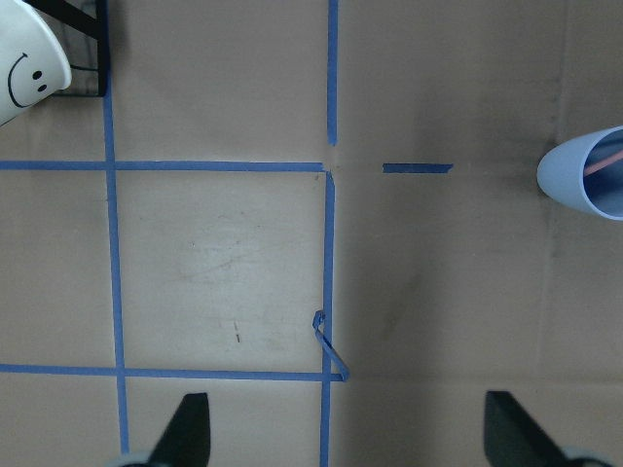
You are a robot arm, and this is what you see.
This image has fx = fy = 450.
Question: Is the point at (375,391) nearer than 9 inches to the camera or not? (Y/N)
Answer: N.

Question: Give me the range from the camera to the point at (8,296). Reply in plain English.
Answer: About 20.2 inches from the camera.

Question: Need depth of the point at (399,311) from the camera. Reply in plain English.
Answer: The depth is 19.7 inches.

